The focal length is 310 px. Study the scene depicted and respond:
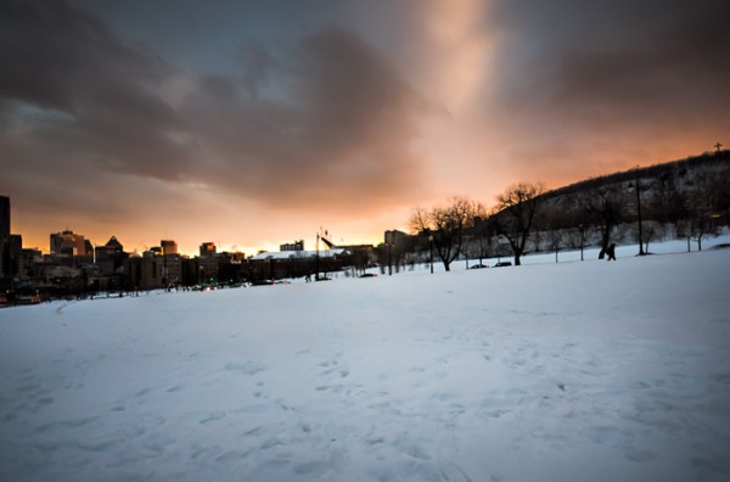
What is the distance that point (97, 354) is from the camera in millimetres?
9164

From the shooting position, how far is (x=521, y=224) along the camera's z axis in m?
53.4

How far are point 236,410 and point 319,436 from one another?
65.7 inches

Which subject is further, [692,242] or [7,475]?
[692,242]

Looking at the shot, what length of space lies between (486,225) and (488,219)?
22.1 feet

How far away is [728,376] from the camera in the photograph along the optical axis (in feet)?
15.9

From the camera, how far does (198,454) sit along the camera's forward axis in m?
3.85

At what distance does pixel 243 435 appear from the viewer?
166 inches

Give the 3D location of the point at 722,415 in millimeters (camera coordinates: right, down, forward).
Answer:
(4429, 2166, 3867)

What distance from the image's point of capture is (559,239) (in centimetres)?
7775

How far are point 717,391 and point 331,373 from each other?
604cm

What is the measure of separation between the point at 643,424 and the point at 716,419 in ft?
2.81

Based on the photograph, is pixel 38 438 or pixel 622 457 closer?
pixel 622 457

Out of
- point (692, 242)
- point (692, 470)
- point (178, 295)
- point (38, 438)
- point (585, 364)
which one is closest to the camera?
point (692, 470)

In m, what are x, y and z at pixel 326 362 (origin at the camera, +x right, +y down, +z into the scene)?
(-0.88, 2.77, 7.14)

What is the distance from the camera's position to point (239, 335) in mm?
10836

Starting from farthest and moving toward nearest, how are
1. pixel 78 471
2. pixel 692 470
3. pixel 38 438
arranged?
pixel 38 438, pixel 78 471, pixel 692 470

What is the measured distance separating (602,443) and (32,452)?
23.4ft

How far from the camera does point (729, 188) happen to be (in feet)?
236

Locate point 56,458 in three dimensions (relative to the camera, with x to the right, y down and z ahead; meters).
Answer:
(-3.91, 2.75, 3.95)

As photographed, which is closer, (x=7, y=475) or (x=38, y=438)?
(x=7, y=475)

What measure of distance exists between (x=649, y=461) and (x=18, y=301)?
99574mm

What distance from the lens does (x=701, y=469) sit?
9.92ft
